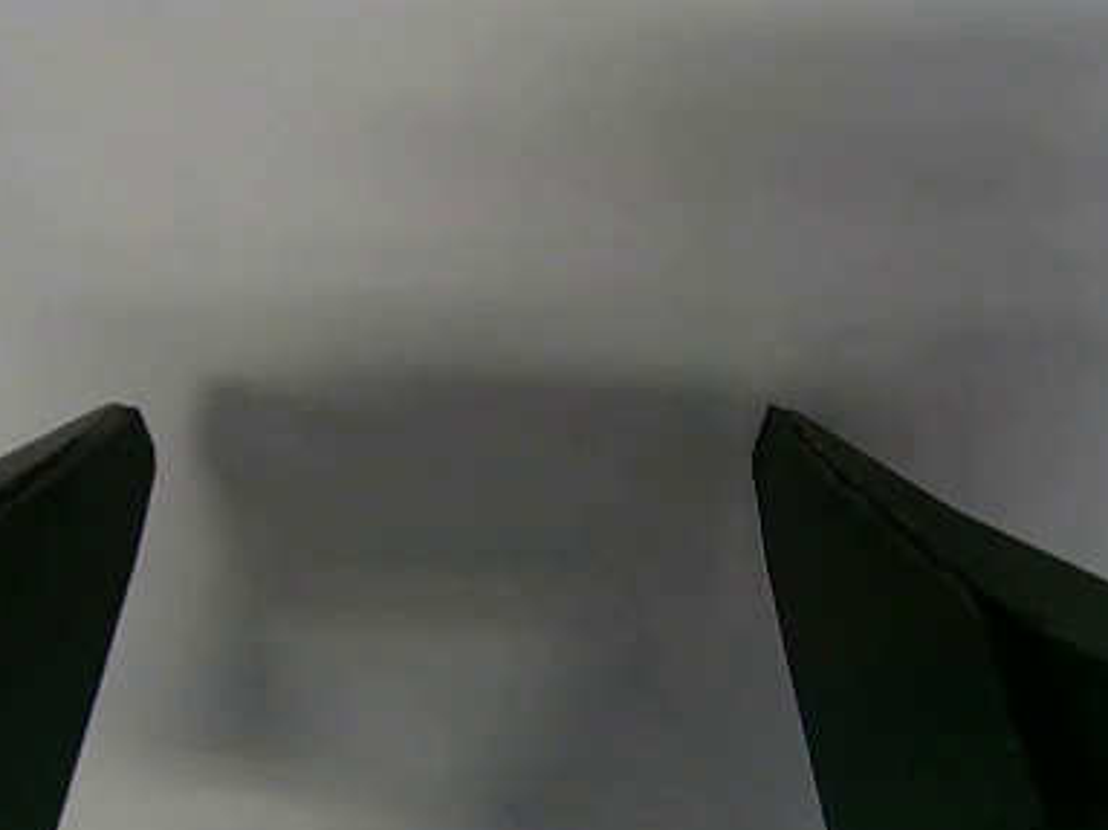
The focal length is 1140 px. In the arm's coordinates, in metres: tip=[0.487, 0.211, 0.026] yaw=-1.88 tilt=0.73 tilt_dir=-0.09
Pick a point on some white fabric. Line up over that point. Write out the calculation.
White fabric: at (866, 13)
Where the gripper would land: (466, 419)
Offset right in the image ≈ 0.051 m
Offset up in the image ≈ 0.054 m
Image right, in the arm's axes = (cos(yaw), sin(yaw)) = (cos(-1.88), sin(-1.88)) = (-0.304, -0.953)
Image up, in the arm's axes = (-sin(yaw), cos(yaw)) = (0.953, -0.304)
Move = offset right × image right + offset up × image up = 0.051 × (-0.304, -0.953) + 0.054 × (0.953, -0.304) = (0.036, -0.065) m
Target = tip + move = (0.487, 0.211) + (0.036, -0.065) = (0.523, 0.146) m
Distance to move = √(0.036² + (-0.065)²) = 0.074 m
Lined up to begin with (within 0.02 m)? 0.074 ≥ 0.02, so no
